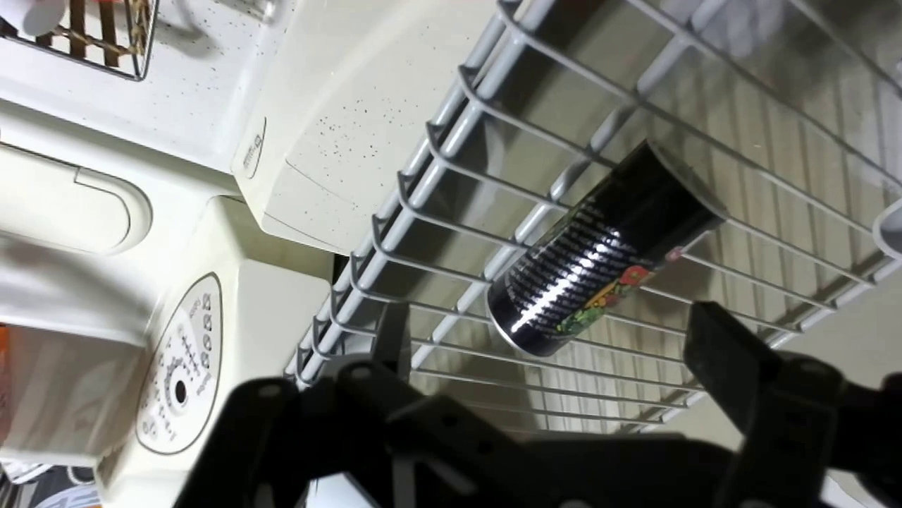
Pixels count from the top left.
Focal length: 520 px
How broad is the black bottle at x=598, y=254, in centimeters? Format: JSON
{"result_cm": 3.6}
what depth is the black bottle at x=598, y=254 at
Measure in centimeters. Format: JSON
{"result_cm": 18.5}
